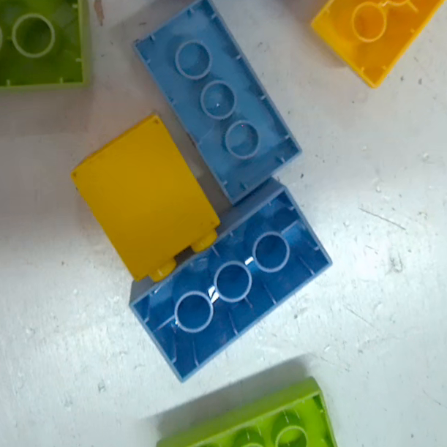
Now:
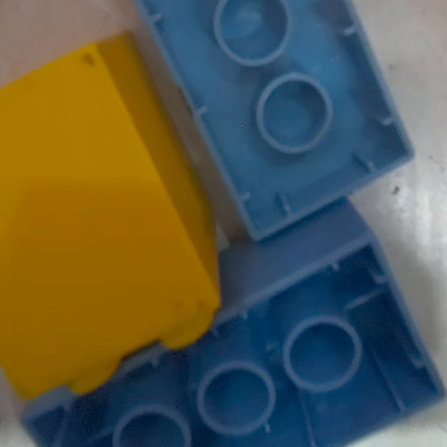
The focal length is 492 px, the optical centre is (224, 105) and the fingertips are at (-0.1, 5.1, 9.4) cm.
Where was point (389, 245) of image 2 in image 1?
[302, 204]
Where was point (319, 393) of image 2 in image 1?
[272, 273]
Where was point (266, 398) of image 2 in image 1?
[247, 279]
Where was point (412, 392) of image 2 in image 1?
[317, 266]
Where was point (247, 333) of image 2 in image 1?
[234, 245]
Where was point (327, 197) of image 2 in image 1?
[264, 178]
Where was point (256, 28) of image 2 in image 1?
[220, 101]
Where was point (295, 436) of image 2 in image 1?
[263, 297]
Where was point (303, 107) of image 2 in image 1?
[247, 136]
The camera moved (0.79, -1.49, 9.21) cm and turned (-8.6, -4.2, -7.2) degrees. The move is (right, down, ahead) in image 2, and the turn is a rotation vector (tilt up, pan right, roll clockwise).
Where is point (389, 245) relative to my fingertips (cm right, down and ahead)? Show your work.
Same point in image 1: (302, 204)
Lens distortion: small
With the camera's turn undone = (302, 204) rotated by (8.6, 4.2, 7.2) degrees = (329, 141)
Disparity in y = 141 - 245 = -104 px
Pixels from centre = 141 - 105 = 36 px
Depth = (focal length * move down - pixels from centre * move ahead) / disparity = (492 * (-1.49) - 36 * 9.21) / (-104) = (-733.08 - 331.56) / (-104) = -1064.64 / (-104) = 10.2 cm
Right of the camera ~ 3.4 cm
Down from the camera ~ 2.7 cm
Offset = (right, down, depth) - fingertips = (3.4, 2.7, 10.2) - (-0.1, 5.1, 9.4) = (3.5, -2.4, 0.8) cm
Would closing now pinch that exact spot? no
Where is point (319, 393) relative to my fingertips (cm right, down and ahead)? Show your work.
Same point in image 1: (272, 273)
Lens distortion: small
With the camera's turn undone = (272, 273) rotated by (8.6, 4.2, 7.2) degrees = (290, 202)
Disparity in y = 202 - 393 = -191 px
Pixels from centre = 202 - 105 = 97 px
Depth = (focal length * move down - pixels from centre * move ahead) / disparity = (492 * (-1.49) - 97 * 9.21) / (-191) = (-733.08 - 893.37) / (-191) = -1626.45 / (-191) = 8.5 cm
Right of the camera ~ 1.6 cm
Down from the camera ~ 4.7 cm
Offset = (right, down, depth) - fingertips = (1.6, 4.7, 8.5) - (-0.1, 5.1, 9.4) = (1.7, -0.4, -0.9) cm
Would closing now pinch that exact spot? yes
